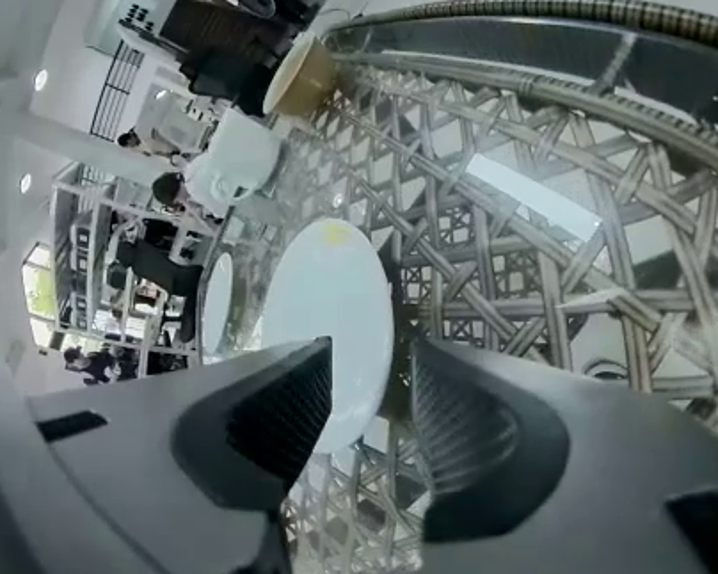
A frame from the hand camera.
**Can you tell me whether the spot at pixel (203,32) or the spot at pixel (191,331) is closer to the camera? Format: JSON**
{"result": "spot at pixel (191,331)"}

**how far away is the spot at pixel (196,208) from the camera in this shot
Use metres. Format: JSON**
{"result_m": 2.7}

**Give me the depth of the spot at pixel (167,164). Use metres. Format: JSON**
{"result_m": 2.3}

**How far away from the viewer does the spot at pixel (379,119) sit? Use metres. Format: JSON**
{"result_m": 0.2}

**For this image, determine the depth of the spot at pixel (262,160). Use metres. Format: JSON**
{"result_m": 0.3}

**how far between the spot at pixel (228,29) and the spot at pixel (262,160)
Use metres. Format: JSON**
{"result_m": 6.3}

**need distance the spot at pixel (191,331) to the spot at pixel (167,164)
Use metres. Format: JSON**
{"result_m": 1.7}

